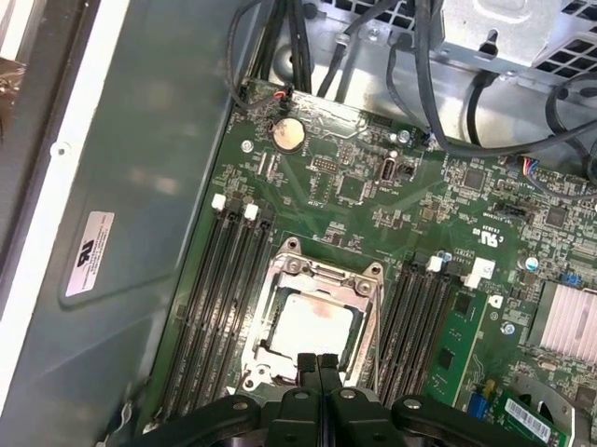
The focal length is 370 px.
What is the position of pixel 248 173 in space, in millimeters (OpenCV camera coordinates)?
(-31, -35, 238)

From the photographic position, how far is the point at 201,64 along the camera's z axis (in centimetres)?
17.3

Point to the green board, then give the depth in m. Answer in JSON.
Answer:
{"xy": [373, 214], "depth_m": 0.237}

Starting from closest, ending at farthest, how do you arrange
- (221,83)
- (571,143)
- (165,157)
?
(165,157)
(221,83)
(571,143)

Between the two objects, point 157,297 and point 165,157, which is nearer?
point 165,157

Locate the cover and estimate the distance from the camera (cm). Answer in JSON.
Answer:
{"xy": [322, 273], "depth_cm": 23.2}

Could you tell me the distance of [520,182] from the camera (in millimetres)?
237

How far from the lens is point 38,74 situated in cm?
8.8

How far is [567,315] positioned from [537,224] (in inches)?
2.29

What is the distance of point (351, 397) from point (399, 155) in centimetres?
16.7

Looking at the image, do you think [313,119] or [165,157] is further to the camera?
[313,119]

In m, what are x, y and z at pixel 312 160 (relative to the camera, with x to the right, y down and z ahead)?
(0.011, -0.043, 0.238)

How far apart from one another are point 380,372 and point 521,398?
0.08m

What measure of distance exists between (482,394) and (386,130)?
0.584ft

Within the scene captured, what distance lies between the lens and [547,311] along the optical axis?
22.7cm

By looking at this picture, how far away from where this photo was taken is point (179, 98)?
6.35 inches

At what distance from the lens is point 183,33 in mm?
146

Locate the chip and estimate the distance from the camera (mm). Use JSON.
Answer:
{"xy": [312, 324], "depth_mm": 229}

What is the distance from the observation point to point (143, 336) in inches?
8.60

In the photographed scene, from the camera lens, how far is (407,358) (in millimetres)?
236
